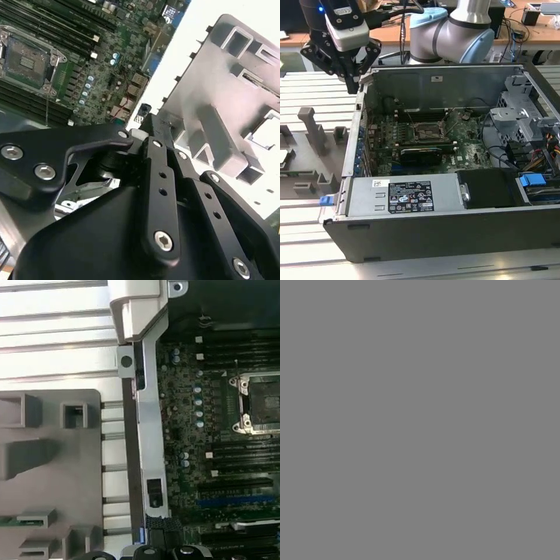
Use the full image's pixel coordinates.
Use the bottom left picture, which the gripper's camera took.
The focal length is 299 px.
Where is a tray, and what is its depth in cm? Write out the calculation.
Position in the image: (41, 458)
Edges: (5, 391), (9, 559)
Apparent size = √((9 − 5)² + (559 − 391)²) = 168 px
Physical size ≈ 20.4 cm
Distance from the camera = focal length × physical size / apparent size = 299 × 20.4 / 168 = 36.3 cm
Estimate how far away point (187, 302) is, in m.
0.264
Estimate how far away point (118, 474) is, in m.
0.374
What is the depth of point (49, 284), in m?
0.381
